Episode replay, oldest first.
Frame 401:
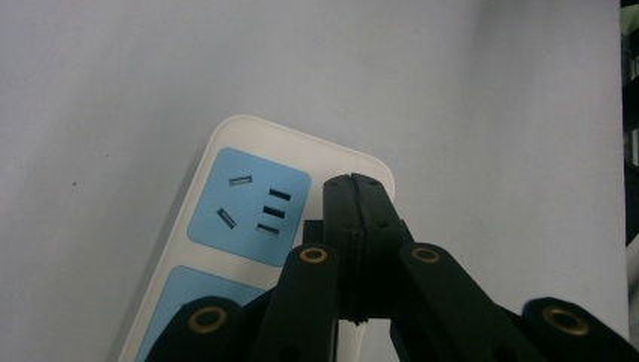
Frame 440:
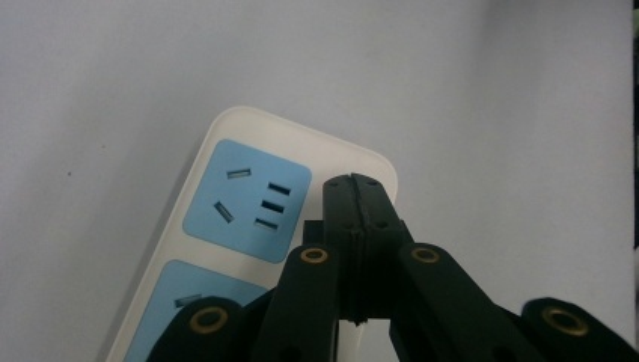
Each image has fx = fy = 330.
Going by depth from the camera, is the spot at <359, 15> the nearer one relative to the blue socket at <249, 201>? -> No
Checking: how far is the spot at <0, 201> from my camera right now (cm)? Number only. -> 12.4
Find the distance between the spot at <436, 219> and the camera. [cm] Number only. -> 15.0
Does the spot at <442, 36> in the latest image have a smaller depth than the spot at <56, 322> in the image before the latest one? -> No
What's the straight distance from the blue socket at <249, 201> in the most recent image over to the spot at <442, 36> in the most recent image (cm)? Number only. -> 14.0
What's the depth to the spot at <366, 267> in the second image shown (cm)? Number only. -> 7.5
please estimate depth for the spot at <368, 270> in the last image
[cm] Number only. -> 7.5
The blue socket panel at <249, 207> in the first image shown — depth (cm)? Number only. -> 11.3
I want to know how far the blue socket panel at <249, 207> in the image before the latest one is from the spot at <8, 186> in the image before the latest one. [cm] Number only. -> 10.1
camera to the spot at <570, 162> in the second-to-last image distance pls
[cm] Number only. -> 17.4
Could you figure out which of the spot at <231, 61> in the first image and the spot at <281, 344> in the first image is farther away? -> spot at <231, 61> in the first image
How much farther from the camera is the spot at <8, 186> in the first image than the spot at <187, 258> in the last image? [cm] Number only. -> 2.7
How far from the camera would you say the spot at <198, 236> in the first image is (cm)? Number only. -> 10.8
